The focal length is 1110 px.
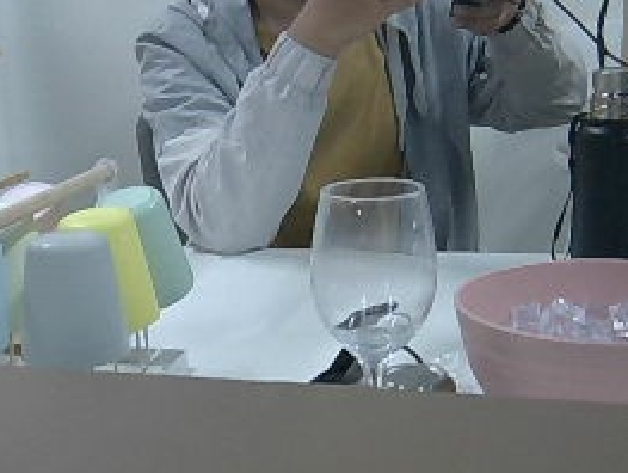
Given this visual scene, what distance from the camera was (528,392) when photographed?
28.30 inches

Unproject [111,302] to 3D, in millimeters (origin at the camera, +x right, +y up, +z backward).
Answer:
(-135, -43, -733)

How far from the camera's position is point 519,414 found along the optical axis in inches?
22.35

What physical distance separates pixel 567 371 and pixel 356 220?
0.533 ft

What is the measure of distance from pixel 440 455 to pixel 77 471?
172 mm

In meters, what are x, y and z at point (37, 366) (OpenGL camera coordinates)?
(-0.184, -0.086, -0.721)

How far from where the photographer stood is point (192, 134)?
1387 millimetres

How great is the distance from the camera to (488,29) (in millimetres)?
1187

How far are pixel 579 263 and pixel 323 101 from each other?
0.449 metres

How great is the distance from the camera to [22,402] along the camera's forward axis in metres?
0.606

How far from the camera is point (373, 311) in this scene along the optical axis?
66.2cm

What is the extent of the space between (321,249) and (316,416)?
0.129m

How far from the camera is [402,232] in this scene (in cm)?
65.5

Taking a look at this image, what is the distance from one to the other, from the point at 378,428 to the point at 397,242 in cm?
13.5

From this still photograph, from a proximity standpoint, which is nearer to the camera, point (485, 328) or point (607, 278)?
point (485, 328)

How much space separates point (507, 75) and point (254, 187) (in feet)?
1.044

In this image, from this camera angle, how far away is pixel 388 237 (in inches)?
25.68

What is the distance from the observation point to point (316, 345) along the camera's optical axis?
0.999m

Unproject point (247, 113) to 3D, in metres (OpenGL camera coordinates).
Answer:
(-0.074, 0.133, -1.230)
